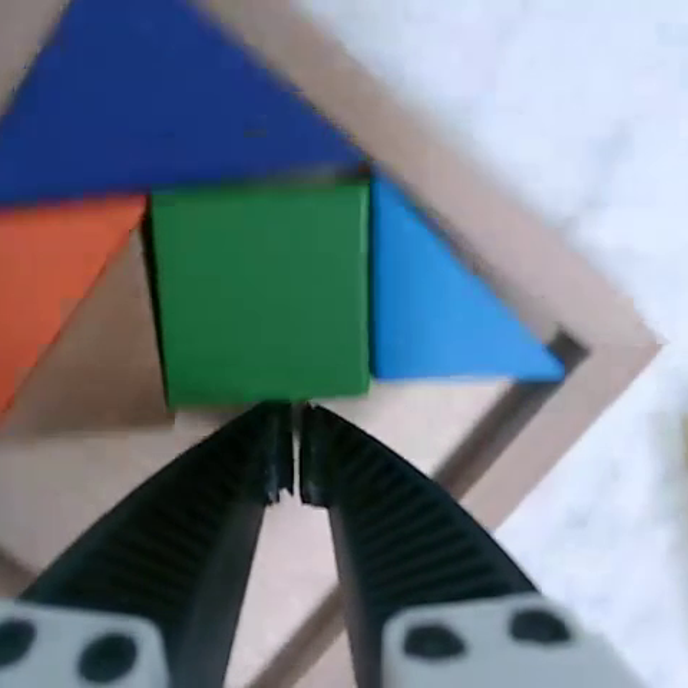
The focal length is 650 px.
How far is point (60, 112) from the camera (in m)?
0.12
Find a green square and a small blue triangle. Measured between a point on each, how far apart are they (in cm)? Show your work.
Green square: pixel (260, 264), depth ≈ 12.4 cm
Small blue triangle: pixel (442, 326), depth ≈ 12.6 cm
Gap in the image plane ≈ 3.7 cm
Depth gap = 12.6 − 12.4 = 0.2 cm
Total distance = √(gap in the image plane² + depth gap²) = √(3.7² + 0.2²) = 3.7 cm
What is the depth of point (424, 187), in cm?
12.6
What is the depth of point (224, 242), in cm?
12.3
